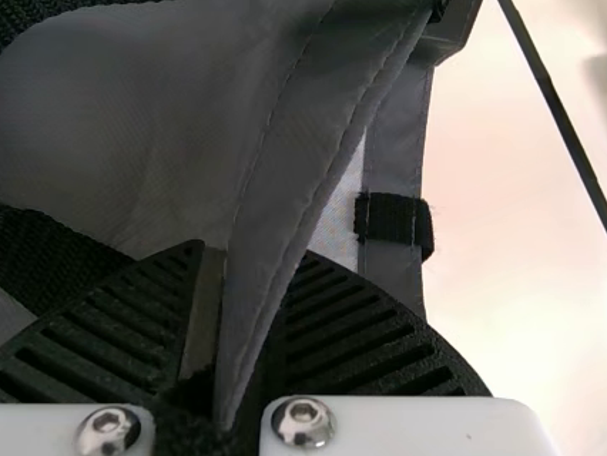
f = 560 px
The spot at pixel <441, 104> — depth? Give it in cm. Use a full sentence.
The scene depth at the spot at pixel <441, 104> is 44.3 centimetres.
what depth is the spot at pixel <441, 228> at
Give it in cm. Use a full sentence.
The scene depth at the spot at pixel <441, 228> is 41.3 centimetres.
How far does the spot at pixel <577, 338> lie from the point of view of this shot? Give it in cm. Use a full sentence.
The range from the camera to the spot at pixel <577, 338> is 43.6 centimetres.
Which of the two, the spot at pixel <573, 104> or the spot at pixel <566, 365>, is further from the camera? Use a full sentence.
Seen from the camera, of the spot at pixel <573, 104> and the spot at pixel <566, 365> the further one is the spot at pixel <573, 104>.
please estimate depth for the spot at pixel <509, 292>
Give it in cm. Use a full sentence.
The camera is separated from the spot at pixel <509, 292> by 42.2 centimetres.
Is the spot at pixel <460, 106> at less than 30 centimetres from the camera?
No.
